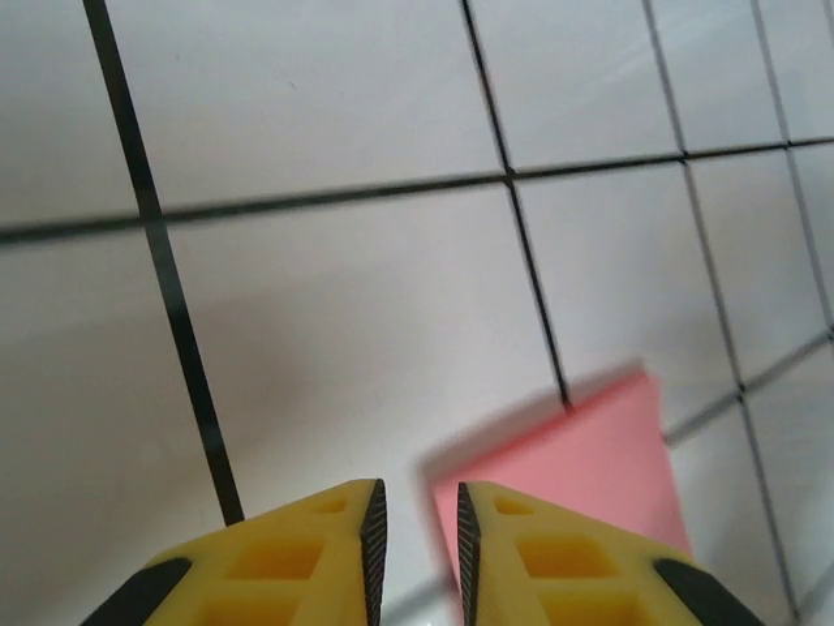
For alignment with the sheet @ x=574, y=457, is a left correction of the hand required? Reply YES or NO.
NO
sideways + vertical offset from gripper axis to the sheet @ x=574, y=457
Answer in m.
0.047 m right, 0.036 m down
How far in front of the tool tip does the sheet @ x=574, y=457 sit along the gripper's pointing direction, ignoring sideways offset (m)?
about 0.053 m
